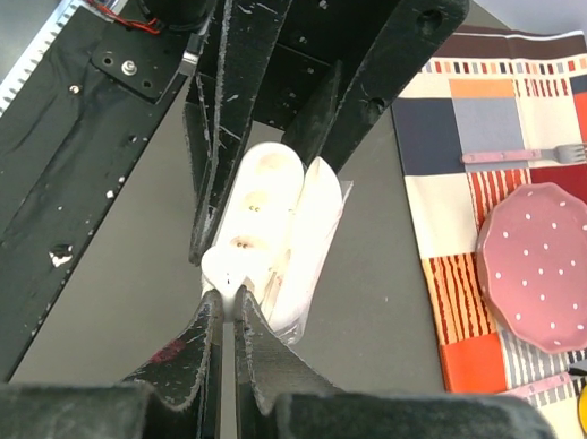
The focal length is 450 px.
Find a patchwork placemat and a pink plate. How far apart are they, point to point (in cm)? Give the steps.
Patchwork placemat: pixel (498, 91), depth ~ 54.8 cm
Pink plate: pixel (541, 244), depth ~ 52.1 cm
Difference in the image plane ~ 19.5 cm
Depth difference = 54.8 - 52.1 = 2.7 cm
Distance = sqrt(difference in the image plane**2 + depth difference**2) = sqrt(19.5**2 + 2.7**2) = 19.7 cm
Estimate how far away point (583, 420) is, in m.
0.50
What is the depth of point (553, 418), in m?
0.50
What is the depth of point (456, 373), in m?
0.46
